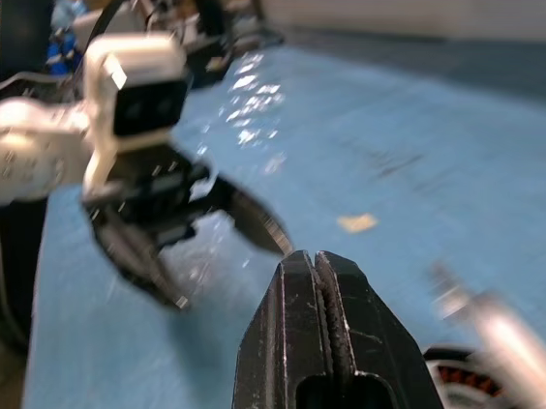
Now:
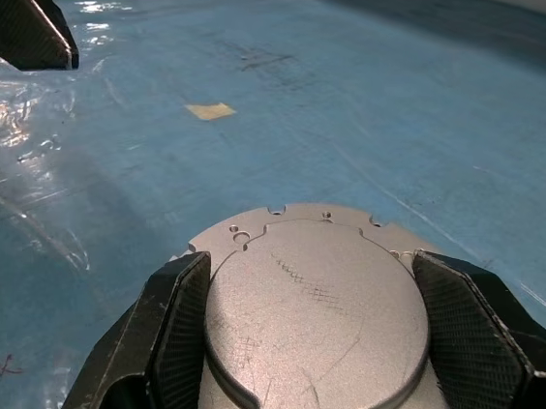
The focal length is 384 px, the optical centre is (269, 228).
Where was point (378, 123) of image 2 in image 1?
[509, 222]
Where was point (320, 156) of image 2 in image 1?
[457, 261]
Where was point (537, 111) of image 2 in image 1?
out of view
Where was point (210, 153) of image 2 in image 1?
[363, 264]
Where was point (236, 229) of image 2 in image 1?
hidden
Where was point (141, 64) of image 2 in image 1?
[298, 181]
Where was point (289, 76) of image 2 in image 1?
[422, 179]
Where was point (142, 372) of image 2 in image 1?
on the gripper
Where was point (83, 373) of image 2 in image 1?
on the gripper
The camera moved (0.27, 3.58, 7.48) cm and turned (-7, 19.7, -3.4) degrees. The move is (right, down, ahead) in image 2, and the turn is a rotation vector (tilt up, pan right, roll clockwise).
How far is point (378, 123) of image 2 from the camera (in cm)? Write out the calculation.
Same point in image 1: (509, 222)
Lens distortion: small
Without the rotation = (509, 222) rotated by (7, -19.7, 3.4) degrees = (355, 187)
Disparity in y = 187 - 123 = 64 px
Pixels from centre = 187 - 228 = -41 px
Depth = (focal length * move down - pixels from centre * move ahead) / disparity = (384 * 3.58 - (-41) * 7.48) / 64 = (1374.72 - (-306.68)) / 64 = 1681.4 / 64 = 26.3 cm
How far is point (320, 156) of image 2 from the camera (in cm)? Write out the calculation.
Same point in image 1: (457, 261)
Lens distortion: small
Without the rotation = (457, 261) rotated by (7, -19.7, 3.4) degrees = (311, 219)
Disparity in y = 219 - 156 = 63 px
Pixels from centre = 219 - 228 = -9 px
Depth = (focal length * move down - pixels from centre * move ahead) / disparity = (384 * 3.58 - (-9) * 7.48) / 63 = (1374.72 - (-67.32)) / 63 = 1442.04 / 63 = 22.9 cm
